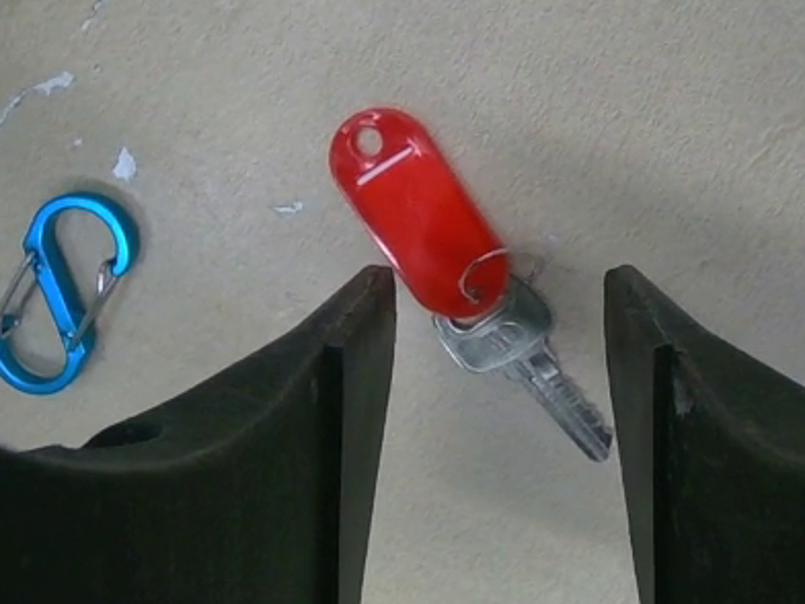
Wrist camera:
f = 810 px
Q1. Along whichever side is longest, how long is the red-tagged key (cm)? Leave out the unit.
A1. 4.9

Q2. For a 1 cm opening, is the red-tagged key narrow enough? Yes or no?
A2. No

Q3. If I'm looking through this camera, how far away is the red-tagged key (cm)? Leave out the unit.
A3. 16.7

